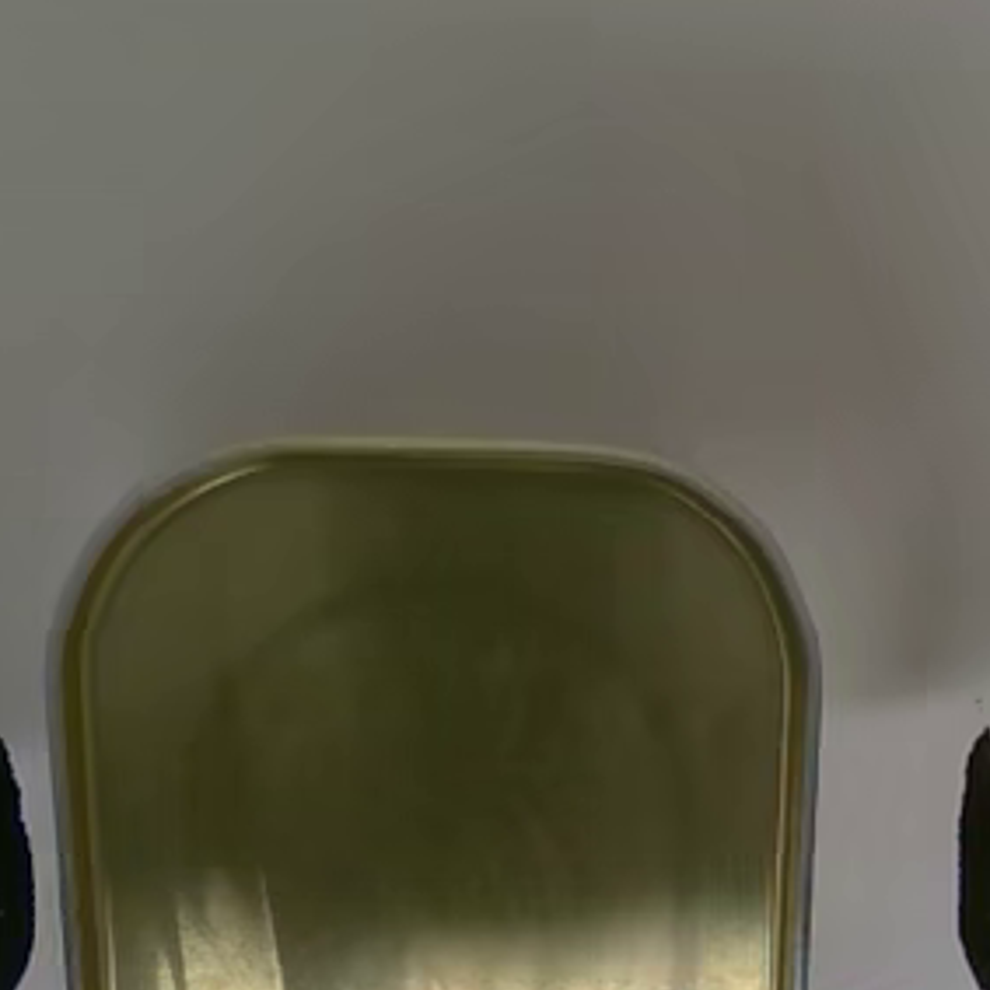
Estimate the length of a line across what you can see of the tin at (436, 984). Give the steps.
Actual span ~ 5.6 cm
Edges: (71, 984), (802, 984)
Span in the image = 802 - 71 = 731 px
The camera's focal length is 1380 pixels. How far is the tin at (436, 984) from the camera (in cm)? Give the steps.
Distance from the camera = focal length * actual span / span in the image = 1380 * 5.6 / 731 = 10.6 cm
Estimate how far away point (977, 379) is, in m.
0.146
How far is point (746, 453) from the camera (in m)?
0.146
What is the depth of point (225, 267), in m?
0.140
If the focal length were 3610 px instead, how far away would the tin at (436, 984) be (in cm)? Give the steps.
Distance from the camera = focal length * actual span / span in the image = 3610 * 5.6 / 731 = 27.7 cm
